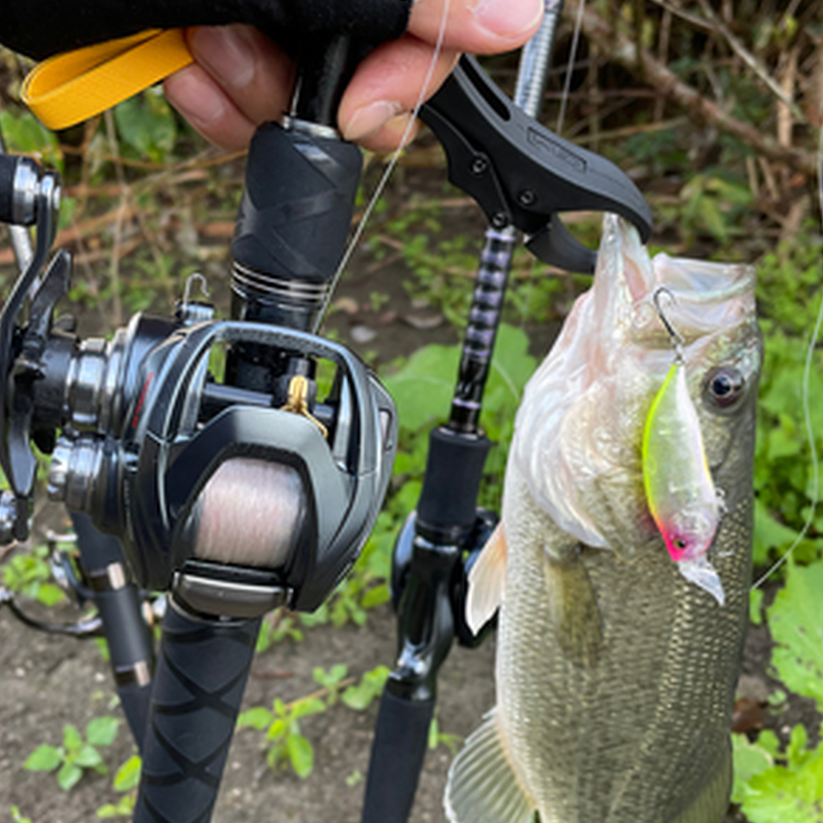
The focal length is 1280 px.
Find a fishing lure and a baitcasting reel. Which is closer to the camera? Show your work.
Fishing lure: pixel (680, 472), depth ≈ 34.9 cm
Baitcasting reel: pixel (198, 446), depth ≈ 27.1 cm
Compare the depths: 27.1 < 34.9
Closer: baitcasting reel
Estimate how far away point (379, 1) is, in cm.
29.0
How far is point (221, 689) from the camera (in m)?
0.329
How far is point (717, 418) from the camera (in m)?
0.362
